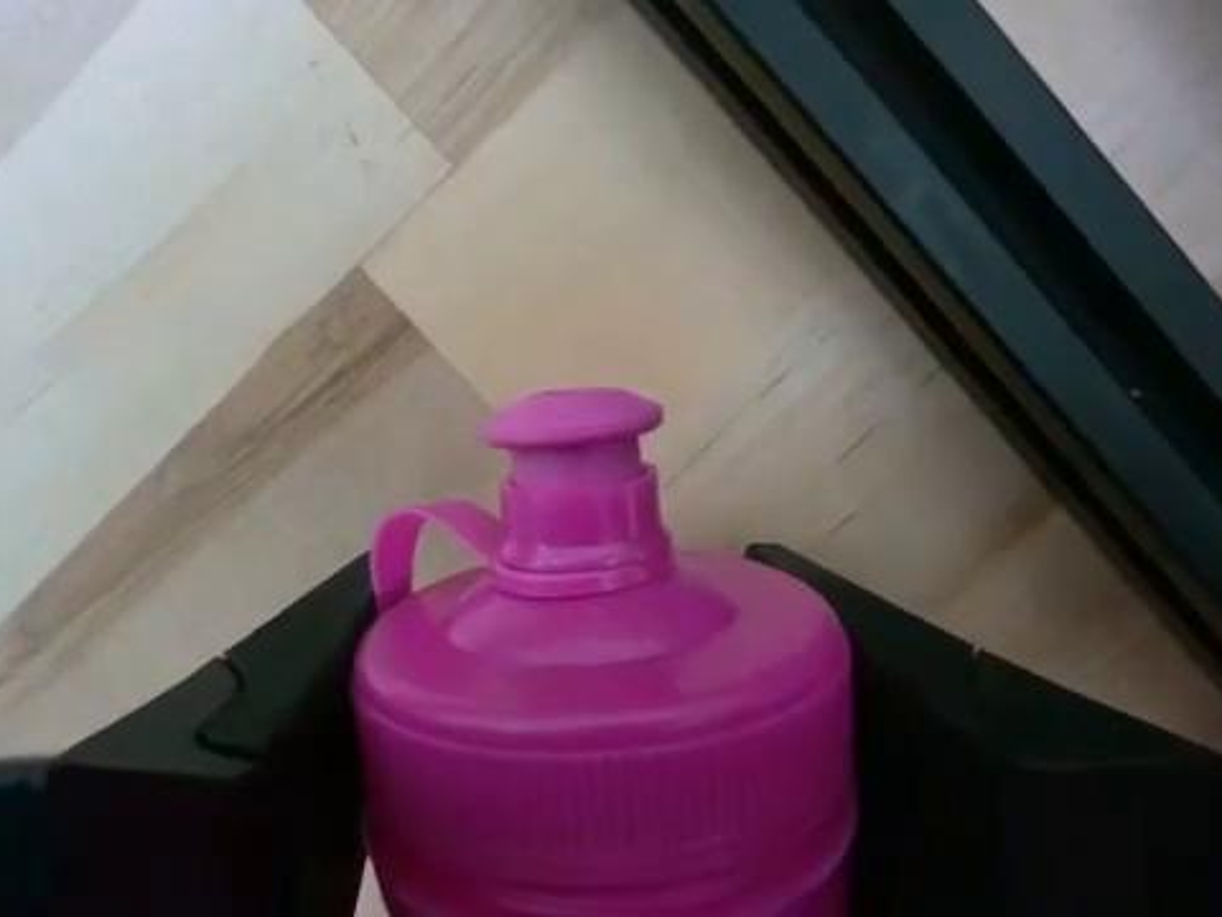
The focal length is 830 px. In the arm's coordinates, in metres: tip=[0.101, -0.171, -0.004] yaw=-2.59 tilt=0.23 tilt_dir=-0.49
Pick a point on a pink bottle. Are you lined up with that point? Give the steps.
Pink bottle: pixel (599, 714)
Spot straight below the gripper: (592, 598)
Error right in the image ≈ 0.002 m
Error up in the image ≈ 0.006 m (as if seen from straight overhead; perspective puts the point's pixel below the landing spot)
Image right, in the arm's axes = (cos(yaw), sin(yaw)) = (cos(-2.59), sin(-2.59)) = (-0.852, -0.524)
Image up, in the arm's axes = (-sin(yaw), cos(yaw)) = (0.524, -0.852)
Move = error right · image right + error up · image up = 0.002 · (-0.852, -0.524) + 0.006 · (0.524, -0.852) = (0.001, -0.006) m
New position = tip + move = (0.101, -0.171) + (0.001, -0.006) = (0.102, -0.177) m
Length of the move = √(0.001² + (-0.006)²) = 0.006 m
Lined up (within 0.02 m)? 0.006 < 0.02, so yes
